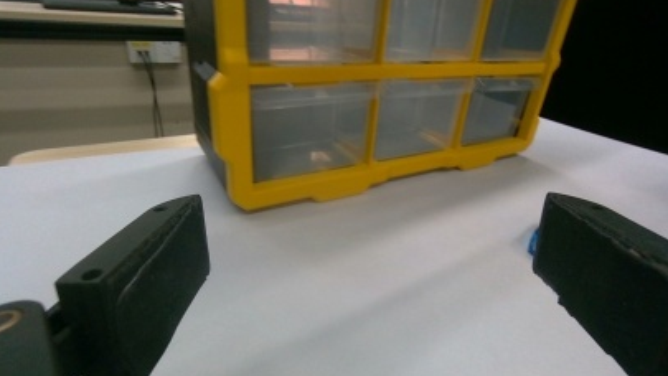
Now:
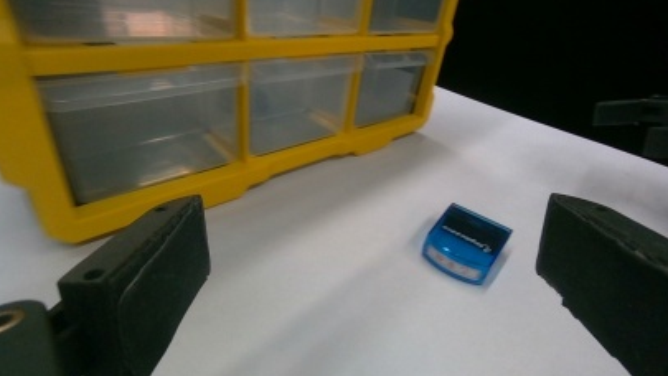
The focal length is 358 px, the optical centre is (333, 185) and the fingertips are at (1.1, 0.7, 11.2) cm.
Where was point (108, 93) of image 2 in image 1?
[288, 98]
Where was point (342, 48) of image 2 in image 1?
[456, 72]
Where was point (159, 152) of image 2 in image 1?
[304, 152]
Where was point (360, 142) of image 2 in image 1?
[466, 157]
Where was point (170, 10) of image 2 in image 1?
[323, 46]
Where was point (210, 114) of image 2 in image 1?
[338, 127]
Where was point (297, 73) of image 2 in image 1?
[419, 91]
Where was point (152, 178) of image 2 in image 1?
[299, 170]
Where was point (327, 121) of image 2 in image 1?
[435, 138]
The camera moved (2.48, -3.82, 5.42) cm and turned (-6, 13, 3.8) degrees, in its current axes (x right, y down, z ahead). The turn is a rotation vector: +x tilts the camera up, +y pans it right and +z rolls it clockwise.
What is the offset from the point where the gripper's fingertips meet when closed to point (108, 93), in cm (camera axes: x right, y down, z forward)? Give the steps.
Same point in image 1: (288, 98)
Lens distortion: small
With the camera's turn undone = (288, 98) rotated by (6, -13, -3.8) degrees = (191, 57)
Parallax in x = 191 - 108 = 83 px
Pixels from centre = 191 - 333 = -142 px
Depth = (focal length · move right - pixels from centre · move ahead) / parallax = (358 · 2.48 - (-142) · 5.42) / 83 = (887.84 - (-769.64)) / 83 = 1657.48 / 83 = 20.0 cm
Right of the camera = (x - centre x) · depth / focal length = (108 - 333) · 20.0 / 358 = -12.6 cm
Down from the camera = (y - centre y) · depth / focal length = (93 - 185) · 20.0 / 358 = -5.1 cm
Offset = (right, down, depth) - fingertips = (-12.6, -5.1, 20.0) - (1.1, 0.7, 11.2) = (-13.7, -5.8, 8.8) cm
Between the fingers? no
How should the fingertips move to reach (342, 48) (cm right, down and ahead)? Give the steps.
Same point in image 1: (456, 72)
Lens distortion: small
With the camera's turn undone = (456, 72) rotated by (6, -13, -3.8) degrees = (365, 30)
Parallax in x = 365 - 342 = 23 px
Pixels from centre = 365 - 333 = 32 px
Depth = (focal length · move right - pixels from centre · move ahead) / parallax = (358 · 2.48 - 32 · 5.42) / 23 = (887.84 - 173.44) / 23 = 714.4 / 23 = 31.1 cm
Right of the camera = (x - centre x) · depth / focal length = (342 - 333) · 31.1 / 358 = 0.8 cm
Down from the camera = (y - centre y) · depth / focal length = (48 - 185) · 31.1 / 358 = -11.9 cm
Offset = (right, down, depth) - fingertips = (0.8, -11.9, 31.1) - (1.1, 0.7, 11.2) = (-0.3, -12.6, 19.9) cm
Between the fingers? no
